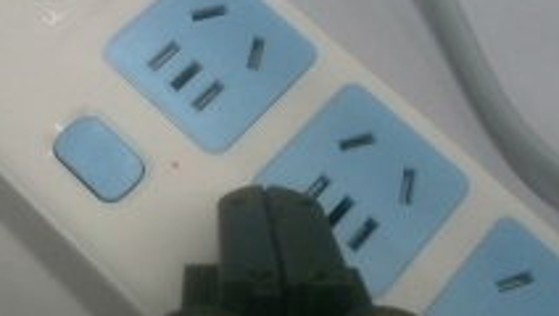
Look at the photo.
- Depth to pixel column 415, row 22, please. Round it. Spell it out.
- seventeen centimetres
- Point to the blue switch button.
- column 98, row 159
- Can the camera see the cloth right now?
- no
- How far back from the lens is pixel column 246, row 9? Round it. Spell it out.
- thirteen centimetres
